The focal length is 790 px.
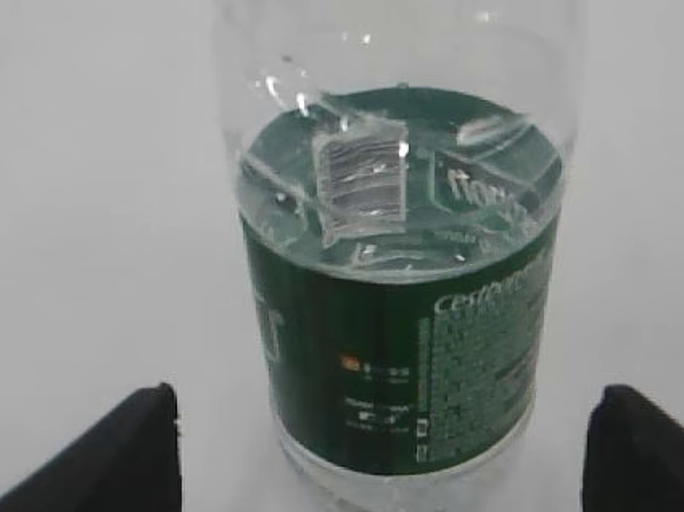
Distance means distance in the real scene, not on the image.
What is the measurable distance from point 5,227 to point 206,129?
78mm

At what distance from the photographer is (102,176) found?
276 millimetres

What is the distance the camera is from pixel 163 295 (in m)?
0.234

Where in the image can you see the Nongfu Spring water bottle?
(399, 250)

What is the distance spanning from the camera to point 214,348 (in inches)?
8.58

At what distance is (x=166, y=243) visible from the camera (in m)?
0.250

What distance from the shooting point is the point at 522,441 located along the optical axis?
0.192m

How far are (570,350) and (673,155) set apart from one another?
10.2 centimetres

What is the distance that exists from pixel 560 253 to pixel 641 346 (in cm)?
4.0

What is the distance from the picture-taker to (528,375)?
0.158 metres

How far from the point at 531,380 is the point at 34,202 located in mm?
180

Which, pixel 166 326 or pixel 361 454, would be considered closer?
pixel 361 454

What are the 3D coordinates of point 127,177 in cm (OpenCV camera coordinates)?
(-7.3, -2.7, 27.6)

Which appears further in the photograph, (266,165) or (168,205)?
(168,205)

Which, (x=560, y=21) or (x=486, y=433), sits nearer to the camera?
(x=486, y=433)

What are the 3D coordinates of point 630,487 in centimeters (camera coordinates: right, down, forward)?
(3.7, 3.0, 10.1)

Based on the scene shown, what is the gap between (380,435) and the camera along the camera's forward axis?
0.150 m

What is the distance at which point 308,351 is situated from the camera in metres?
0.141
